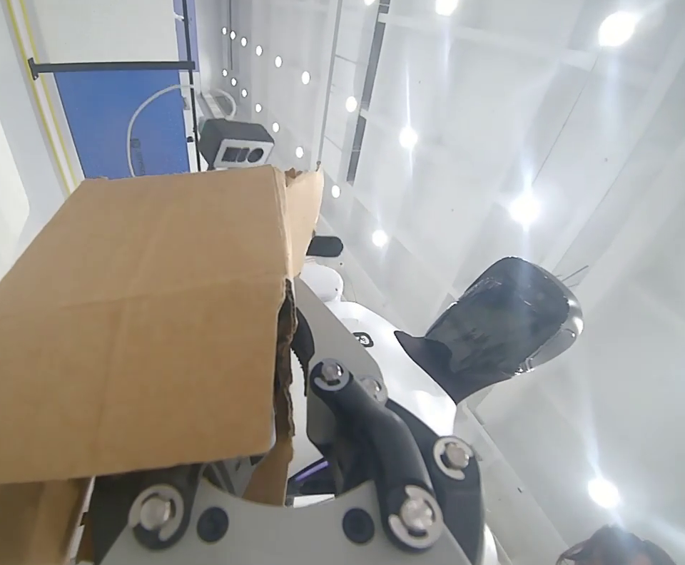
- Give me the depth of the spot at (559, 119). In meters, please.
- 3.82 metres.
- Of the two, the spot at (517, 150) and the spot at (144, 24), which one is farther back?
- The spot at (517, 150).
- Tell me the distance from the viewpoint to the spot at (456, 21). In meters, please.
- 4.25 metres.
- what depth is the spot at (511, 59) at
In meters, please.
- 3.95 metres.
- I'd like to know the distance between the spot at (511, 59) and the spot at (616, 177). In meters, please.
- 1.69 metres.
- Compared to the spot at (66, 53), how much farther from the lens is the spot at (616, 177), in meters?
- 1.48 metres.
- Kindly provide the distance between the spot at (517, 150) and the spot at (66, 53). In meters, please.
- 4.53 metres.
